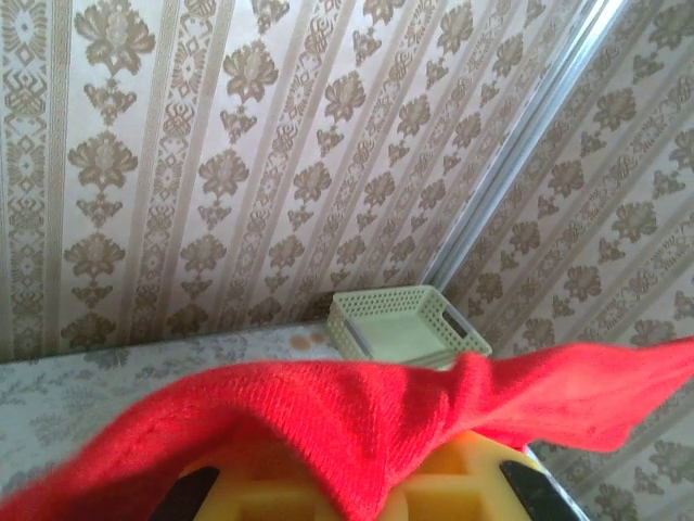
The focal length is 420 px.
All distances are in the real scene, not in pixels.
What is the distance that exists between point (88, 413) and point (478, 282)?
0.752 m

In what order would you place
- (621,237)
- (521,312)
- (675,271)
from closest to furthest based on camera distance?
(675,271), (621,237), (521,312)

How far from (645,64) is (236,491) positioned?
869mm

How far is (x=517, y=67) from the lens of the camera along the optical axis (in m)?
0.721

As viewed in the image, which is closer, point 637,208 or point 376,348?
point 637,208

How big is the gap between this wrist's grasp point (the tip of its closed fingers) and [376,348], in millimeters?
760

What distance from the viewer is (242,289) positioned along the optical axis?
0.716 m

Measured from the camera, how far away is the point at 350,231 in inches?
30.25

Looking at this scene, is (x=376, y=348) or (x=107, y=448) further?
(x=376, y=348)

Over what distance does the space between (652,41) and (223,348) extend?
857 millimetres

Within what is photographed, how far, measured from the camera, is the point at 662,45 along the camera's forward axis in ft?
2.174

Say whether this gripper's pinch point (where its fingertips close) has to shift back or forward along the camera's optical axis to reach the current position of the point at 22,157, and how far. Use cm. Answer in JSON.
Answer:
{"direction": "forward", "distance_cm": 33.4}

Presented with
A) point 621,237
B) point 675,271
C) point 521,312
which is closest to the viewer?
point 675,271

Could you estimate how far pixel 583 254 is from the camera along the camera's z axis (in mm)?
762

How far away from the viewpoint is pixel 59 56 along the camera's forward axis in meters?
0.391

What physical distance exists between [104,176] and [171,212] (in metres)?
0.094

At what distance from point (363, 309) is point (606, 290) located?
0.448 meters

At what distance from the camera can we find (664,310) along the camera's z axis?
668 millimetres

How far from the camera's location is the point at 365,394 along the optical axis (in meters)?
0.072

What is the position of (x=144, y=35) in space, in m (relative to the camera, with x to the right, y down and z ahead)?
(-0.205, -0.224, 0.415)

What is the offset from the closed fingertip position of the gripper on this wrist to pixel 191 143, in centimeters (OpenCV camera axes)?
(-19.5, -17.7, 41.7)

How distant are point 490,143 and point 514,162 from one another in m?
0.069

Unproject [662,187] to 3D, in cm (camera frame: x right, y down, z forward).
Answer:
(49.7, -11.8, 66.7)

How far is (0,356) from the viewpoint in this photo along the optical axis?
0.556m

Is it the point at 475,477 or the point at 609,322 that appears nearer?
the point at 475,477

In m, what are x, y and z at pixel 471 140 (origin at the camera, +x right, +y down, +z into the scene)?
(0.223, -0.224, 0.781)

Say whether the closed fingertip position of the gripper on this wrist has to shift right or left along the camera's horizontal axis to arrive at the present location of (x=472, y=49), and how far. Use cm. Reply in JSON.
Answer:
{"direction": "right", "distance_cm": 18.5}
